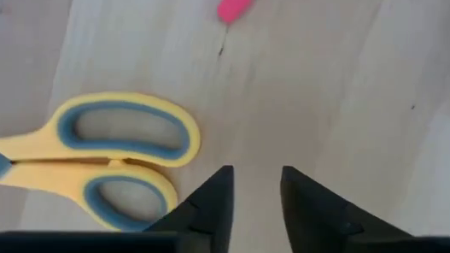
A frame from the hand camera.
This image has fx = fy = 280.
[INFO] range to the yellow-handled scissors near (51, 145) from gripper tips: 10.6 centimetres.
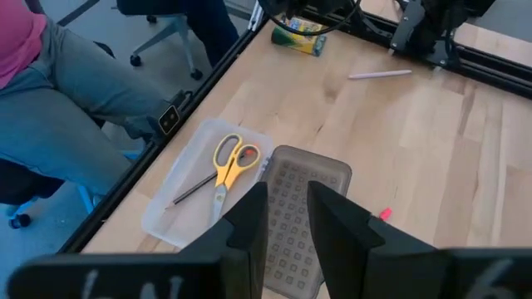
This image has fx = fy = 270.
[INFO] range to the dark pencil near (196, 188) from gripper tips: 36.6 centimetres.
